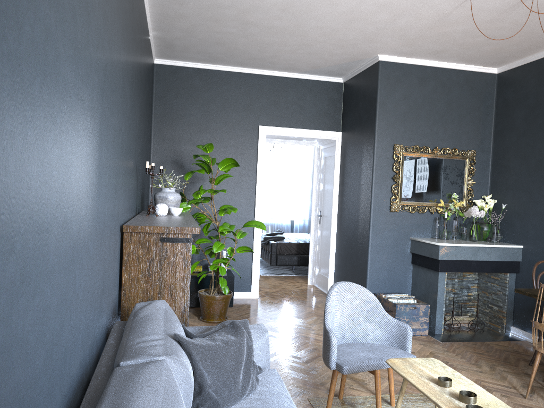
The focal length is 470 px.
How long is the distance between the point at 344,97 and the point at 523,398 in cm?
419

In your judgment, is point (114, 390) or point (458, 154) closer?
point (114, 390)

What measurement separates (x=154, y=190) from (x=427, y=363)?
4.29m

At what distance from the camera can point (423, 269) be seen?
206 inches

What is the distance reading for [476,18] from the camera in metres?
4.09

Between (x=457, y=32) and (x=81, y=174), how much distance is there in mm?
4042

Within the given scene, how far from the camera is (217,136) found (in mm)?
6073

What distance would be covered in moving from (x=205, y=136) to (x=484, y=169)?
11.3 feet

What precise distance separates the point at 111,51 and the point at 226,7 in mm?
2257

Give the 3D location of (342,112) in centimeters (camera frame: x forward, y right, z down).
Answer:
(637, 96, -133)

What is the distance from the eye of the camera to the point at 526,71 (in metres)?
5.12

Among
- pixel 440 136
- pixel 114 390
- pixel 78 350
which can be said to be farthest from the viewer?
pixel 440 136

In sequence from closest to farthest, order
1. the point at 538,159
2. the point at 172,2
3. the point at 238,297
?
the point at 172,2, the point at 538,159, the point at 238,297

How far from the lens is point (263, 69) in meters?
6.12

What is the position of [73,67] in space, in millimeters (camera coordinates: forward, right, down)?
(1366, -577, -419)

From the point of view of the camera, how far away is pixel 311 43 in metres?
4.98

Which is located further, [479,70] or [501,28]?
[479,70]

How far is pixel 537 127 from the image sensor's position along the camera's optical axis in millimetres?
4931

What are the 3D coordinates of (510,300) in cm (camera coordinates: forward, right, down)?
(513, 259, 97)

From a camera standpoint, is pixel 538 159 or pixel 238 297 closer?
pixel 538 159

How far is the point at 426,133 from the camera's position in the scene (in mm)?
5435

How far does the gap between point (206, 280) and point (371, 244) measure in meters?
1.98

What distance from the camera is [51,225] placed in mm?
1192
